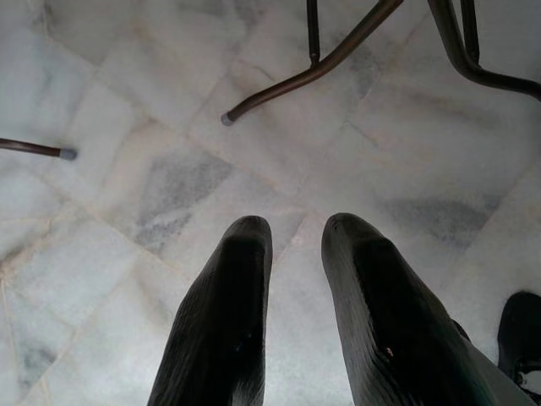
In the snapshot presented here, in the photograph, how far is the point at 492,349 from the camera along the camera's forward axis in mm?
596

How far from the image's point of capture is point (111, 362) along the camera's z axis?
27.66 inches

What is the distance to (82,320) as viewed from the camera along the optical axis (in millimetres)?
724

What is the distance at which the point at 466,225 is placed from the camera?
2.057 ft

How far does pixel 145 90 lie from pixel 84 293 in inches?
18.52

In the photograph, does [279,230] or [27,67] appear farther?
[27,67]

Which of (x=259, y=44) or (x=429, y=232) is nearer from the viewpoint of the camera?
(x=429, y=232)

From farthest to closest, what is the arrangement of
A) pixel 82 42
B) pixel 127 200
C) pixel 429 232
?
1. pixel 82 42
2. pixel 127 200
3. pixel 429 232

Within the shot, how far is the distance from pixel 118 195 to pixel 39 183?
21.4cm

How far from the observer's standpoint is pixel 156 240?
0.71 m

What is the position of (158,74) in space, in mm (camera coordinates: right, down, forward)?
(-265, -298, 787)

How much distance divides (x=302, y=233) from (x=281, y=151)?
6.63 inches

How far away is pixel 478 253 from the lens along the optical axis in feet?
2.03

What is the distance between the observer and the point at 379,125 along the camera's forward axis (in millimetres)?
668

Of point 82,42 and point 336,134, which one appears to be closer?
point 336,134

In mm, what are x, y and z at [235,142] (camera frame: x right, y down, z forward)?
(-79, -127, 711)

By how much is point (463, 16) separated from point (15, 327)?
1044 mm

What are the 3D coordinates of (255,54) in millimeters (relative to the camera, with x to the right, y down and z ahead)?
(-38, -322, 736)

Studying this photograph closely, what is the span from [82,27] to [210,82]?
1.274 feet

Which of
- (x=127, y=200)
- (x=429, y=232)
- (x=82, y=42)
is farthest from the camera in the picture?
(x=82, y=42)

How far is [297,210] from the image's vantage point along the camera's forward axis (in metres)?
0.67

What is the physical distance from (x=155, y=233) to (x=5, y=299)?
1.259 feet

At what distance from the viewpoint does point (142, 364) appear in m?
0.69
